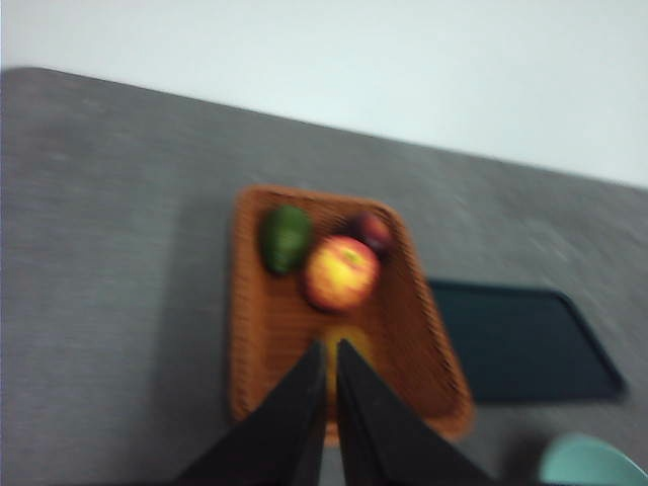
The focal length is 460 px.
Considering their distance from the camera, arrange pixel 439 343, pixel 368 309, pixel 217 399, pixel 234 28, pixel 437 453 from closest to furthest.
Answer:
pixel 437 453 → pixel 217 399 → pixel 439 343 → pixel 368 309 → pixel 234 28

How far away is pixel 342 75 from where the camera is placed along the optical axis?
74.2 centimetres

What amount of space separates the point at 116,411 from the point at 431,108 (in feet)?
2.218

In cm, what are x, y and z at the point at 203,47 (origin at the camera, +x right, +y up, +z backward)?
(-18.9, 28.9, -67.8)

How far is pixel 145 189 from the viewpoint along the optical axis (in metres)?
0.544

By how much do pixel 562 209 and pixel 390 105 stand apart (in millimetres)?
362

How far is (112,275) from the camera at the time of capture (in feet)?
1.446

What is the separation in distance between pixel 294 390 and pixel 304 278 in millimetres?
360

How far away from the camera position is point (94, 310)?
409 millimetres

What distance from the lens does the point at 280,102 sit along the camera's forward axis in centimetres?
75.8

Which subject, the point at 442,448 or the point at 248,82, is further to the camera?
the point at 248,82

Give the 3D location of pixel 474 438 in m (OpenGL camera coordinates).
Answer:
(0.133, -0.182, -0.431)

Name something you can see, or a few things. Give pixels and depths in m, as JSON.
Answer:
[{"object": "plate", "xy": [521, 341], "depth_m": 0.542}, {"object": "green fruit", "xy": [284, 238], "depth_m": 0.461}]

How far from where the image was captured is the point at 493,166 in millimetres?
876

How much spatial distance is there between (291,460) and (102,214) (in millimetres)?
488

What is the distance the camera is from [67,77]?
67.4 centimetres

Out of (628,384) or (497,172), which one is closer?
(628,384)

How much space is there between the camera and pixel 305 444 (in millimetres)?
86
